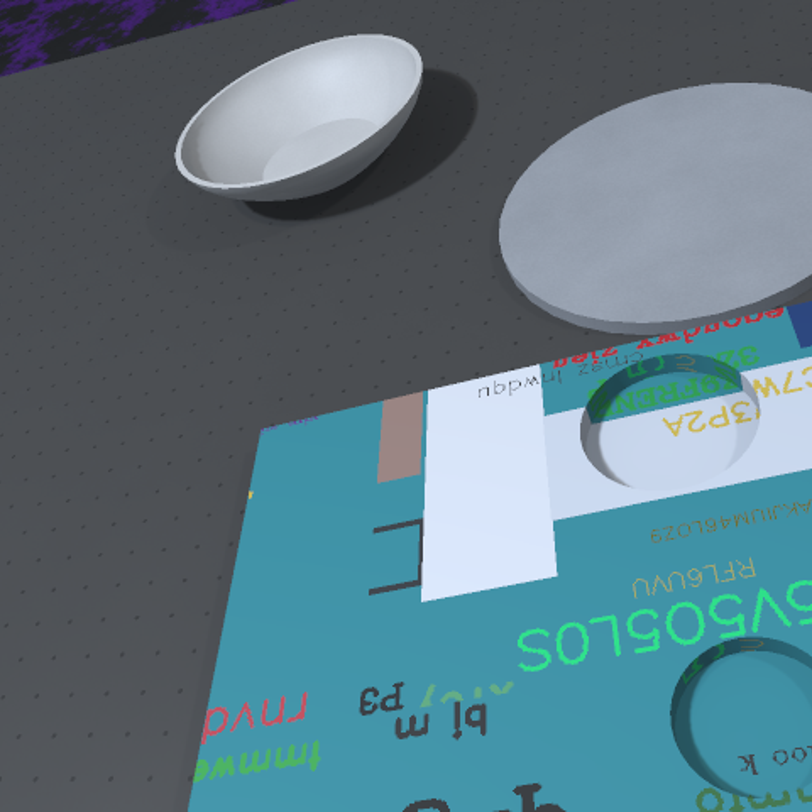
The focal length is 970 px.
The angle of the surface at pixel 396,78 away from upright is 46 degrees.
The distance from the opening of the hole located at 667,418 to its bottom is 6 mm.
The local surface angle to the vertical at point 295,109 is 53 degrees.
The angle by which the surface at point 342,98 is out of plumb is 55 degrees.
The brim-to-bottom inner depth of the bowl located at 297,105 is 19 mm.
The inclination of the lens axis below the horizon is 42 degrees.
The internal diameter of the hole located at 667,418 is 37 mm.
